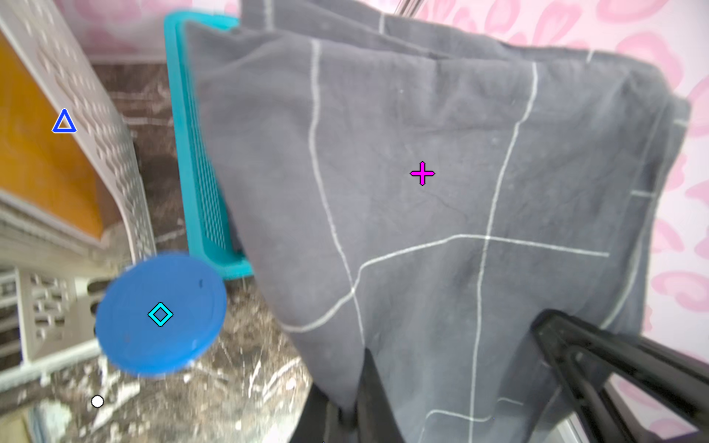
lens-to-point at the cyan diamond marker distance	14.6 centimeters
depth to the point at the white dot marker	26.8 centimeters
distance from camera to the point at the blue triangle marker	18.5 centimeters
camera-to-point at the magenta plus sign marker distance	9.8 centimeters
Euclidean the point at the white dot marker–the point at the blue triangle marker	27.4 centimeters
